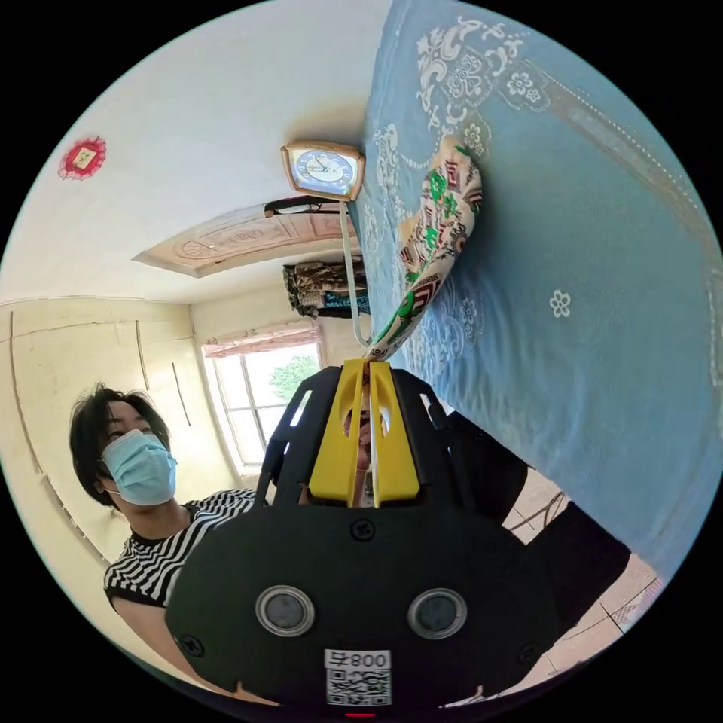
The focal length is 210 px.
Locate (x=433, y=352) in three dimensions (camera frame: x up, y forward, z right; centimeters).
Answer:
(3.6, 47.2, 15.6)

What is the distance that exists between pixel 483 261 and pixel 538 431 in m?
0.235

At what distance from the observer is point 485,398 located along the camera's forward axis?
296mm

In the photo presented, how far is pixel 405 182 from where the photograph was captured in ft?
1.367

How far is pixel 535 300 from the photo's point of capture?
17.8cm

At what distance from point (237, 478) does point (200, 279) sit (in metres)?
4.232

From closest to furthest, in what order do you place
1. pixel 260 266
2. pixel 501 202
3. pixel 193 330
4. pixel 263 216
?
pixel 501 202, pixel 263 216, pixel 260 266, pixel 193 330

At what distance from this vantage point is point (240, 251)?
1949 millimetres

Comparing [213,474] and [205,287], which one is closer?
[205,287]

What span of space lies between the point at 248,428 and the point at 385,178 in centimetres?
478.0

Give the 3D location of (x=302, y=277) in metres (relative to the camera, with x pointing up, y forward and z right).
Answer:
(1.122, 2.437, -0.790)

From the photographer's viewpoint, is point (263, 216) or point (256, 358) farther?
point (256, 358)

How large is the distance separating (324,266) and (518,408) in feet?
8.748

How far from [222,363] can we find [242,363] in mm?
466

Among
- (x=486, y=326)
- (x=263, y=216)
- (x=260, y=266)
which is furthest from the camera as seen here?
(x=260, y=266)

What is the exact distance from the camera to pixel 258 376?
3.752 metres

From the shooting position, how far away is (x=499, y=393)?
10.29 inches

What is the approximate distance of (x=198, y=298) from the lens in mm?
2886

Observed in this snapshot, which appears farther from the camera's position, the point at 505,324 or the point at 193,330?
the point at 193,330

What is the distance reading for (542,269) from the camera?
0.158 m

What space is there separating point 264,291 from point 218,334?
1203 millimetres

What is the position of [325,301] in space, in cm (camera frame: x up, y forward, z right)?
(87.9, 271.6, -53.4)

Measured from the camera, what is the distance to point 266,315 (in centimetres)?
333.9
